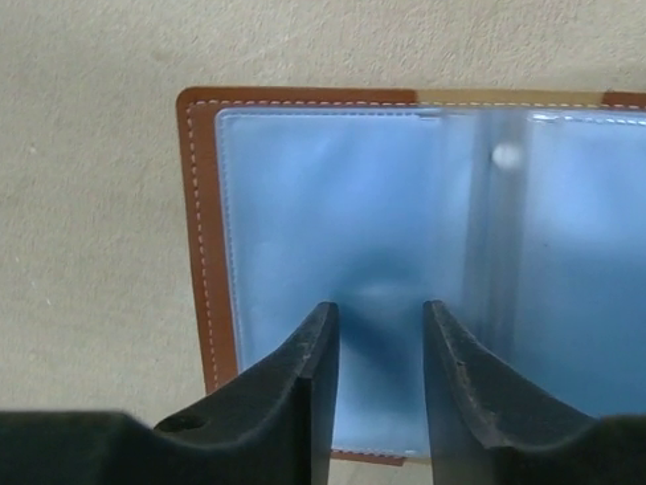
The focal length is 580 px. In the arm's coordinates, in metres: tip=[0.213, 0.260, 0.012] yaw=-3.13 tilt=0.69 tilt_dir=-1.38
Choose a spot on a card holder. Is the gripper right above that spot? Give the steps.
Card holder: at (620, 235)
Where the gripper would land: (380, 313)
Gap right in the image ≈ 0.056 m
Gap up in the image ≈ 0.023 m
Image right, in the arm's axes = (cos(yaw), sin(yaw)) = (cos(-3.13), sin(-3.13)) = (-1.000, -0.012)
Image up, in the arm's axes = (-sin(yaw), cos(yaw)) = (0.012, -1.000)
Move = gap right × image right + gap up × image up = 0.056 × (-1.000, -0.012) + 0.023 × (0.012, -1.000) = (-0.056, -0.024) m
Goal = tip + move = (0.213, 0.260) + (-0.056, -0.024) = (0.157, 0.236) m
Distance to move = √((-0.056)² + (-0.024)²) = 0.061 m
Lined up (within 0.02 m)? 0.061 ≥ 0.02, so no
